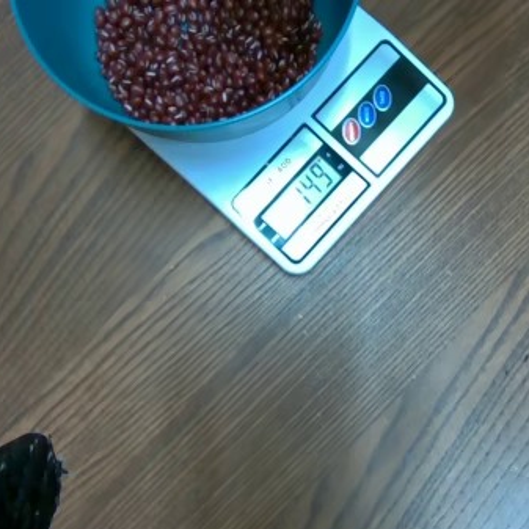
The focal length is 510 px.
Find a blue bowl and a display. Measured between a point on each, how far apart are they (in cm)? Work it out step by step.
Blue bowl: pixel (69, 68), depth ≈ 25.4 cm
Display: pixel (321, 178), depth ≈ 31.2 cm
Difference in the image plane ≈ 13.5 cm
Depth difference = 31.2 − 25.4 = 5.8 cm
Total distance = √(difference in the image plane² + depth difference²) = √(13.5² + 5.8²) = 14.7 cm
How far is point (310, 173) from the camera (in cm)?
31.2
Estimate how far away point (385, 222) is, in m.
0.327
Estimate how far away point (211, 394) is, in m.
0.319
